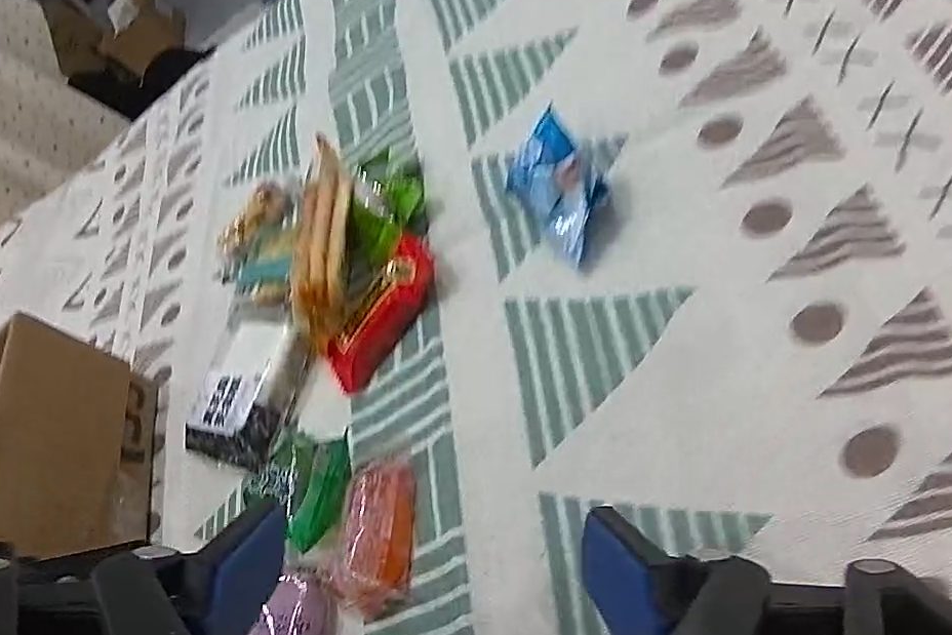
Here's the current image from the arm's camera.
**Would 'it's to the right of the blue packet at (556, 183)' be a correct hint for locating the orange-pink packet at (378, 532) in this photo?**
no

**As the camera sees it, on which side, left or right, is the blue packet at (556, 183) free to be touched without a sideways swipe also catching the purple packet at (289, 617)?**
right

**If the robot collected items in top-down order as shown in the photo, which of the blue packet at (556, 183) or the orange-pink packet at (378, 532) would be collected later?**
the orange-pink packet

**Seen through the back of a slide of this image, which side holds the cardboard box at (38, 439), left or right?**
right

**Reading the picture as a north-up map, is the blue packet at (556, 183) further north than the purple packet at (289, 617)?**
yes

